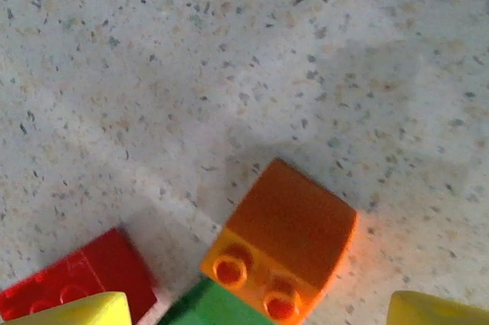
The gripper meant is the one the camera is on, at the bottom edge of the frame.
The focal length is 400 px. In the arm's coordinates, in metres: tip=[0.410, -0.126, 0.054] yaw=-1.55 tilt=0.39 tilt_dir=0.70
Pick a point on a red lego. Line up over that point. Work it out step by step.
Red lego: pixel (106, 265)
Where the gripper would land: (267, 290)
Offset right in the picture ≈ -0.058 m
Offset up in the picture ≈ -0.005 m, ignoring height (the point only appears above the landing spot because of the viewpoint)
Picture right, in the arm's axes = (cos(yaw), sin(yaw)) = (cos(-1.55), sin(-1.55)) = (0.021, -1.000)
Picture up, in the arm's axes = (-sin(yaw), cos(yaw)) = (1.000, 0.021)
Move = offset right × picture right + offset up × picture up = -0.058 × (0.021, -1.000) + (-0.005) × (1.000, 0.021) = (-0.006, 0.058) m
Goal = tip + move = (0.410, -0.126) + (-0.006, 0.058) = (0.404, -0.068) m
Distance to move = √((-0.006)² + 0.058²) = 0.058 m
Lined up to begin with (within 0.02 m)? 0.058 ≥ 0.02, so no
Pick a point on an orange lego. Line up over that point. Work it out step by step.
Orange lego: pixel (276, 255)
Where the gripper would land: (267, 290)
Offset right in the picture ≈ 0.001 m
Offset up in the picture ≈ 0.009 m
Picture right, in the arm's axes = (cos(yaw), sin(yaw)) = (cos(-1.55), sin(-1.55)) = (0.021, -1.000)
Picture up, in the arm's axes = (-sin(yaw), cos(yaw)) = (1.000, 0.021)
Move = offset right × picture right + offset up × picture up = 0.001 × (0.021, -1.000) + 0.009 × (1.000, 0.021) = (0.009, -0.001) m
Goal = tip + move = (0.410, -0.126) + (0.009, -0.001) = (0.419, -0.127) m
Distance to move = √(0.009² + (-0.001)²) = 0.009 m
Lined up to begin with (within 0.02 m)? 0.009 < 0.02, so yes
